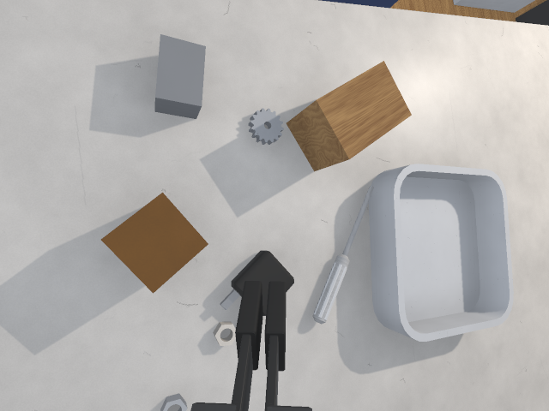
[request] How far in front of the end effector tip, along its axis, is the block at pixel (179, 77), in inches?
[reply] 4.9 inches.
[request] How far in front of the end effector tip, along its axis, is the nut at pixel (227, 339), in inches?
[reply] 2.0 inches.
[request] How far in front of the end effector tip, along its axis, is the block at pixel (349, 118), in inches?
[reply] 5.4 inches.
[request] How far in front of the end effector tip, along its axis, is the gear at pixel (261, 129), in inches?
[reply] 6.0 inches.
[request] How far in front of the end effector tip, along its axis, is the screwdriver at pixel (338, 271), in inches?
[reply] 4.3 inches.
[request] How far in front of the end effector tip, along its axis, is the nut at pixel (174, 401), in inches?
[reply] 0.6 inches.
